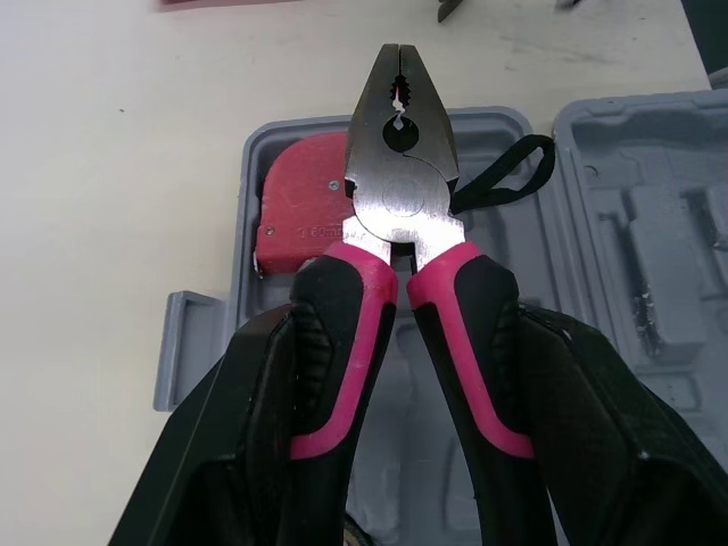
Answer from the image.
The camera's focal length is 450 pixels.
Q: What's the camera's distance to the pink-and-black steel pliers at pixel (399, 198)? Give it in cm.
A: Its depth is about 10.7 cm.
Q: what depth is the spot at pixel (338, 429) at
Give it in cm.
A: That's 8.2 cm.
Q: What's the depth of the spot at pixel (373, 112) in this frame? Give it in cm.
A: Close to 11.3 cm.
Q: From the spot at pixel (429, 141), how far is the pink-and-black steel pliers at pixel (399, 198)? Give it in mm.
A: Around 16 mm, point to point.
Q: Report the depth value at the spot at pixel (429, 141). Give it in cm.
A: I'd estimate 10.9 cm.
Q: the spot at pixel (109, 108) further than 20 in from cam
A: No.
